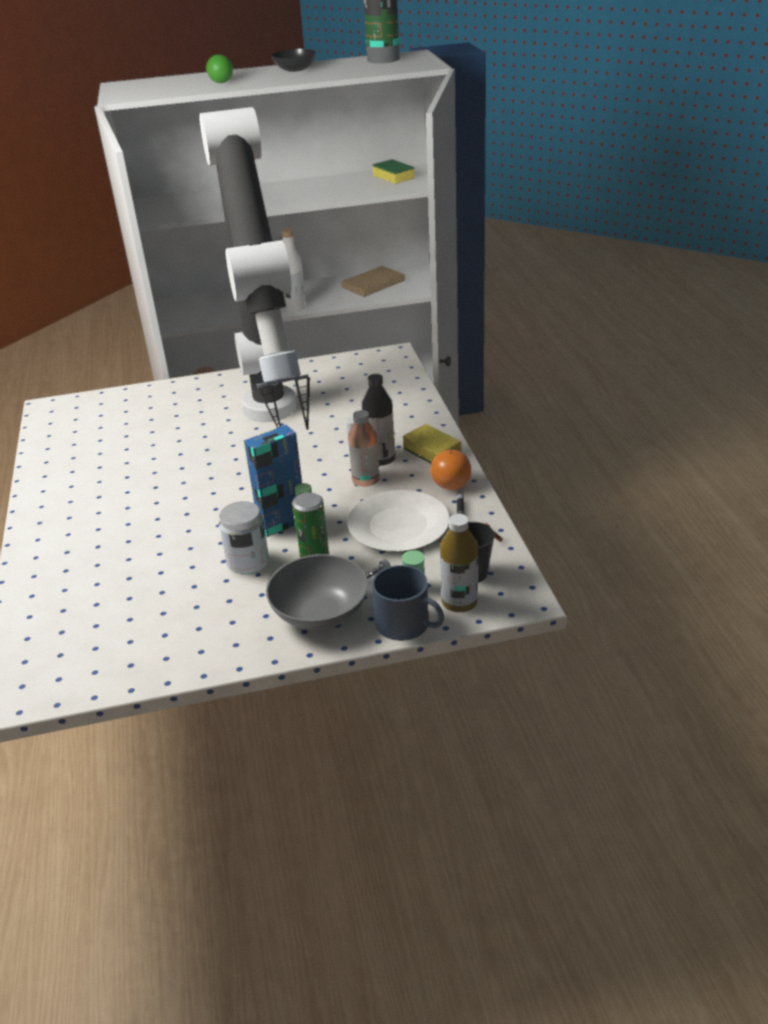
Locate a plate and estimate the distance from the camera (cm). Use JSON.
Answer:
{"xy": [398, 520], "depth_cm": 181.3}

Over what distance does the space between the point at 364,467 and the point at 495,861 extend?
875mm

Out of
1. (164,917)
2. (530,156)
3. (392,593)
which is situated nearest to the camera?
(392,593)

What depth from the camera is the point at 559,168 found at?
480.8 cm

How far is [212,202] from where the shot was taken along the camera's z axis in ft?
8.84

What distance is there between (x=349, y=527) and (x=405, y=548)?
0.12m

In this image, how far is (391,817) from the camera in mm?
2136

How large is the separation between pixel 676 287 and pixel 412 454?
2.77 metres

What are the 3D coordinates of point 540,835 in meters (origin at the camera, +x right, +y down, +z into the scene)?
(0.335, 0.693, 2.079)

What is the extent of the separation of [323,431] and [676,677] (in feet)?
3.59

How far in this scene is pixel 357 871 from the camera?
2032mm

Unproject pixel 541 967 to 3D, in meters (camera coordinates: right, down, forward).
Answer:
(0.299, 0.865, 1.844)

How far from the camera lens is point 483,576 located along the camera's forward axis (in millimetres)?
1658

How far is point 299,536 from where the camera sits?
1680 millimetres

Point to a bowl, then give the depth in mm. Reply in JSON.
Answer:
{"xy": [317, 591], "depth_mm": 1657}

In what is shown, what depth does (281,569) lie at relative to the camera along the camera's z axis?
1635mm

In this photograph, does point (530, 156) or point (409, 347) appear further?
point (530, 156)

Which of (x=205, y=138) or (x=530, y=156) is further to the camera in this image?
(x=530, y=156)

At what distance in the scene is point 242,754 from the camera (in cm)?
230.3
